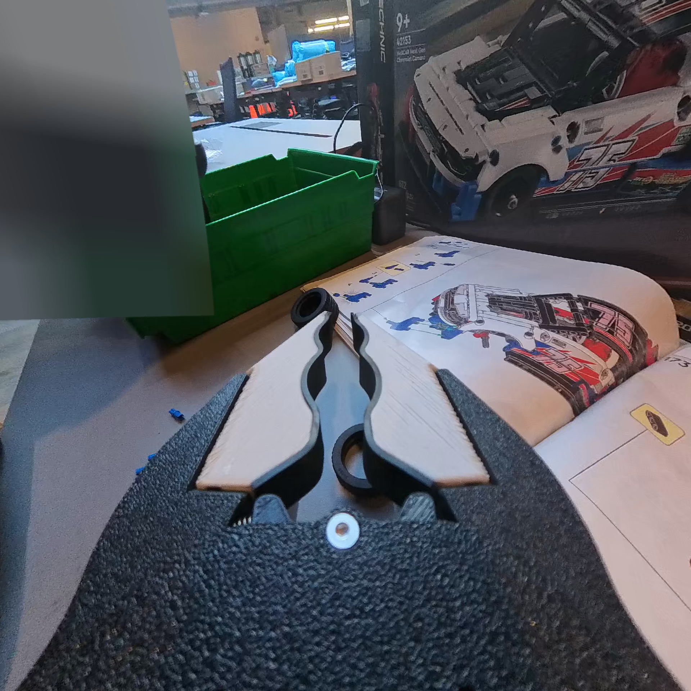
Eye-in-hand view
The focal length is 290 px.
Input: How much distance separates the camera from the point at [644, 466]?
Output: 144 mm
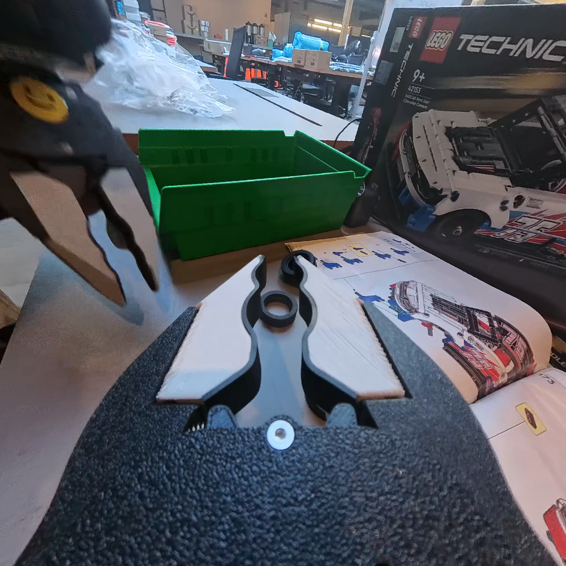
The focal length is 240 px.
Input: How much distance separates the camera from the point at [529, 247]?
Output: 259 mm
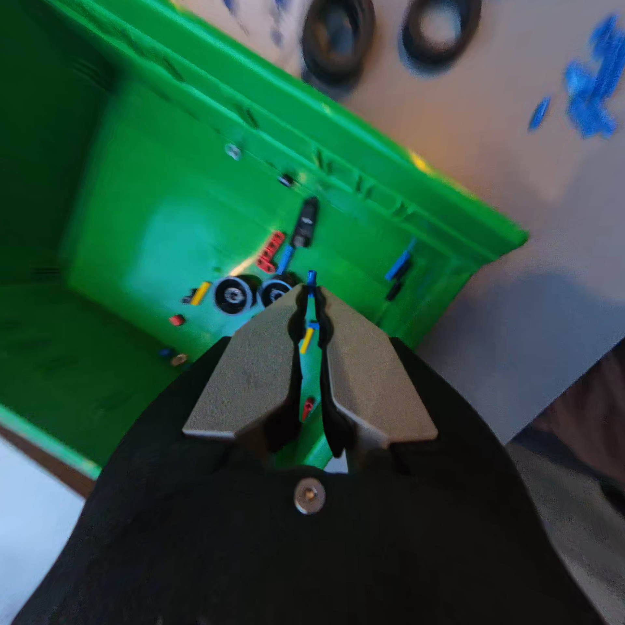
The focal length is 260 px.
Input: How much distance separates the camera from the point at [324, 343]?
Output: 109 mm
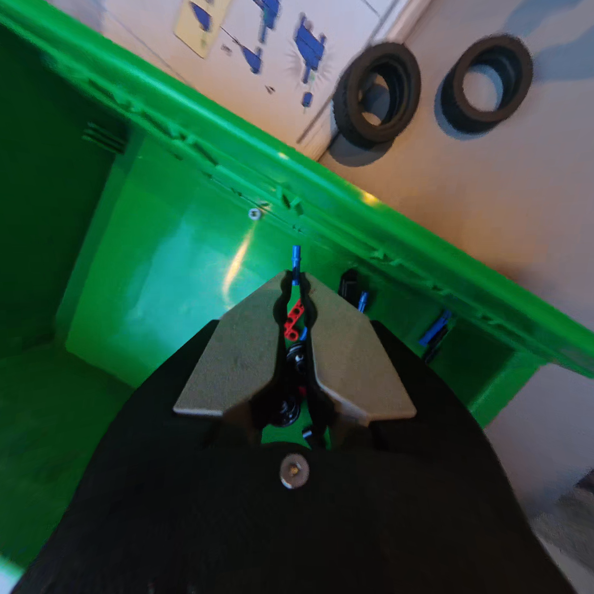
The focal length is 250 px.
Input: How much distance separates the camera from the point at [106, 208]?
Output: 178 mm
